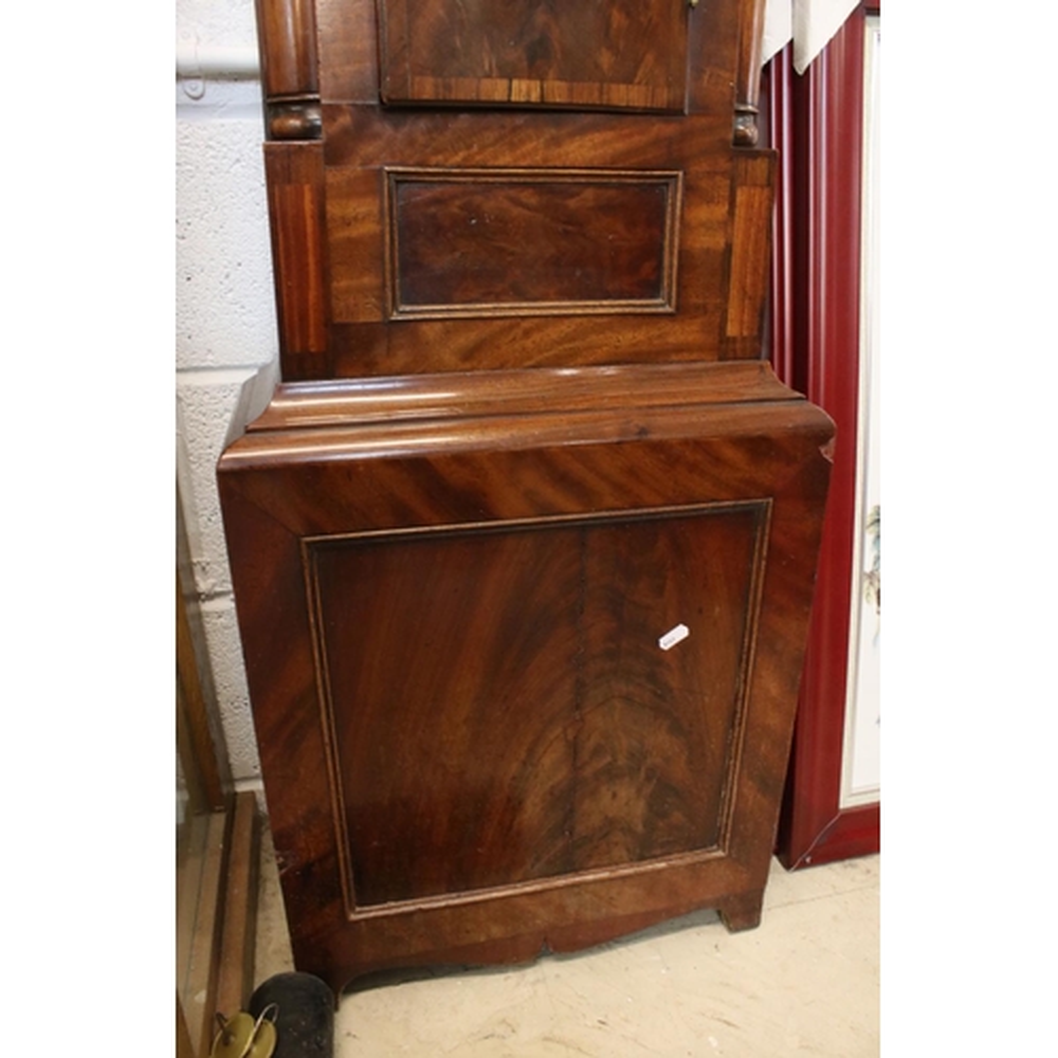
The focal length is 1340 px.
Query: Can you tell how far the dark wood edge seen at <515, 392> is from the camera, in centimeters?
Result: 115.0 cm
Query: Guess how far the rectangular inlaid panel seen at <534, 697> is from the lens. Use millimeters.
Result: 1233 mm
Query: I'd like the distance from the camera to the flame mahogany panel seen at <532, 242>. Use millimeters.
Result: 1135 mm
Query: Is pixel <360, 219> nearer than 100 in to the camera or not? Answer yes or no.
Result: yes
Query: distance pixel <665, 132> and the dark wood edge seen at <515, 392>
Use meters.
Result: 0.252 m
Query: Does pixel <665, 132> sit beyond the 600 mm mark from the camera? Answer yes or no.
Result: yes
